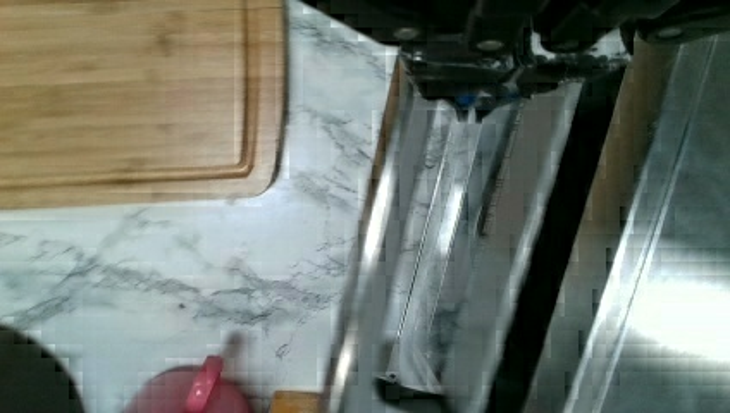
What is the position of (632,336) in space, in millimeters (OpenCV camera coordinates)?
(97, 51, 200)

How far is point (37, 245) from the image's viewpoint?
15.26 inches

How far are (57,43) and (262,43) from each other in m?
0.132

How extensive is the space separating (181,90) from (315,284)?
6.65 inches

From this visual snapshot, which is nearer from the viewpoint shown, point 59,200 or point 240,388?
point 59,200

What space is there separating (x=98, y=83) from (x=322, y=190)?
6.51 inches

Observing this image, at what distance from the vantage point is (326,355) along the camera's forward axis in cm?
41.4

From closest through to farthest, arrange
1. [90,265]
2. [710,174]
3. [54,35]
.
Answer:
[710,174] → [54,35] → [90,265]

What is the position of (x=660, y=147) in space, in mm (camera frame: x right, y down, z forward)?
(102, -19, 189)

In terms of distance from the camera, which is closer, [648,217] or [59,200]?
[648,217]

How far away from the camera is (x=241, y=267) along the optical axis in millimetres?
399

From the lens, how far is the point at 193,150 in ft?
1.194

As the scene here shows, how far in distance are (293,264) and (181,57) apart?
0.541 ft

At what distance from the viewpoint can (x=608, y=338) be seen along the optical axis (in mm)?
200

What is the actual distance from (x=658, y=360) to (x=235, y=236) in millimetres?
288

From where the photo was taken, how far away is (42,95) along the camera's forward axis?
1.155ft

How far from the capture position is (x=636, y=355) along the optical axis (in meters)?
0.201

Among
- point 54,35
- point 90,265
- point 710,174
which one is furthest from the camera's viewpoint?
point 90,265

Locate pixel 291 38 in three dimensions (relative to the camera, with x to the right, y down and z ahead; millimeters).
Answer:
(-57, -115, 375)

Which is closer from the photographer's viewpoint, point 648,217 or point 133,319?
point 648,217

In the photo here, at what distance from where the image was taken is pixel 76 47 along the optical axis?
0.348m

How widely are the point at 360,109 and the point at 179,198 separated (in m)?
0.142

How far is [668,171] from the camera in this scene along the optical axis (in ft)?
0.626
